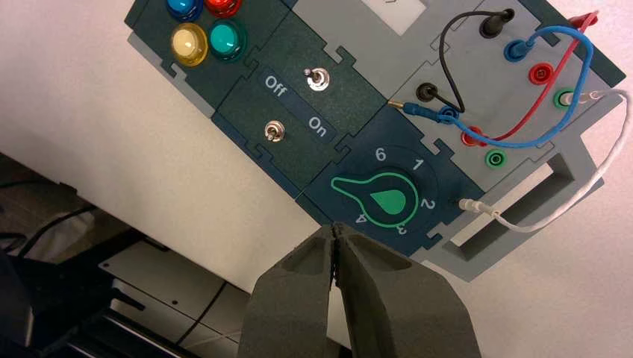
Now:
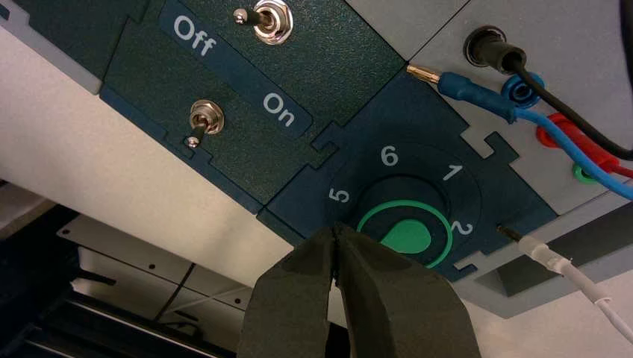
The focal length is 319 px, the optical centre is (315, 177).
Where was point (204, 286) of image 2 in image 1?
[219, 324]
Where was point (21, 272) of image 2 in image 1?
[74, 285]
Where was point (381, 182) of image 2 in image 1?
[376, 171]
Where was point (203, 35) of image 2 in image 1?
[280, 85]
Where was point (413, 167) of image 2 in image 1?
[394, 161]
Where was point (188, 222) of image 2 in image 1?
[228, 238]
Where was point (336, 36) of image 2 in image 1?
[351, 87]
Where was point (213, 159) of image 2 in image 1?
[273, 158]
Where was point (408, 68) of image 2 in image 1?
[388, 103]
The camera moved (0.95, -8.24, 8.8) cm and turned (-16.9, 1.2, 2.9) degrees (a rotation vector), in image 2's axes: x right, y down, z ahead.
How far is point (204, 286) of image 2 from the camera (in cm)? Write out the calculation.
Match in image 1: (219, 324)
Lens distortion: small
Corrected for the turn = (219, 324) rotated by (16.9, -1.2, -2.9) degrees = (225, 226)
Disparity in y = 226 - 286 = -60 px
Pixels from centre = 226 - 177 = 49 px
Depth = (focal length * move down - pixels from centre * move ahead) / disparity = (319 * (-8.24) - 49 * 8.8) / (-60) = (-2628.56 - 431.2) / (-60) = -3059.76 / (-60) = 51.0 cm
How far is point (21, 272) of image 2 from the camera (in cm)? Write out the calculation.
Match in image 1: (74, 285)
Lens distortion: small
Corrected for the turn = (74, 285) rotated by (16.9, -1.2, -2.9) degrees = (81, 199)
Disparity in y = 199 - 272 = -73 px
Pixels from centre = 199 - 177 = 22 px
Depth = (focal length * move down - pixels from centre * move ahead) / disparity = (319 * (-8.24) - 22 * 8.8) / (-73) = (-2628.56 - 193.6) / (-73) = -2822.16 / (-73) = 38.7 cm
